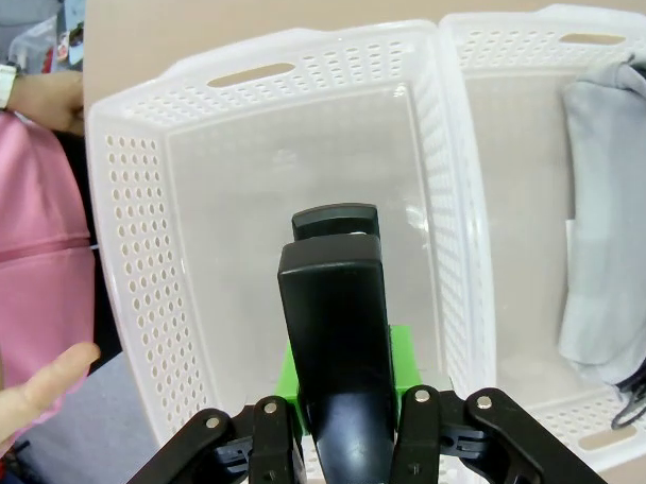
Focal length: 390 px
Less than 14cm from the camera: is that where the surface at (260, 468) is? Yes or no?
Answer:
yes
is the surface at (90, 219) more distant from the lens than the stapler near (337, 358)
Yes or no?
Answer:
yes
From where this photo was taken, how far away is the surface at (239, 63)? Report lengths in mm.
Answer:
roughly 192mm
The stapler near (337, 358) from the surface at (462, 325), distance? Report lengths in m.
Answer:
roughly 0.123m
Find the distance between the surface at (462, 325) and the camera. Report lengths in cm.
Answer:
roughly 20.1cm
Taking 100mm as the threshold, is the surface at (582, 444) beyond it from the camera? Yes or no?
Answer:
yes
